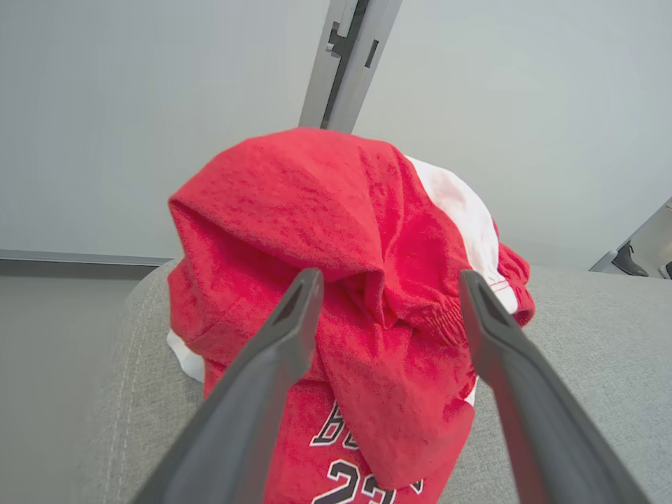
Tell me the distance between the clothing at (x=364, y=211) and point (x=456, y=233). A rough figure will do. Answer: ~2 inches
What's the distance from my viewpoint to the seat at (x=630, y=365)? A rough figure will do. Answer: ~13 inches
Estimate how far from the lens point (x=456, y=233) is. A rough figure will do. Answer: ~7 inches
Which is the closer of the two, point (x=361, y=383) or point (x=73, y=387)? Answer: point (x=361, y=383)
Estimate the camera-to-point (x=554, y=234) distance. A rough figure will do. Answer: ~33 inches
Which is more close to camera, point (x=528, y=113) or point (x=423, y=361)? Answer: point (x=423, y=361)
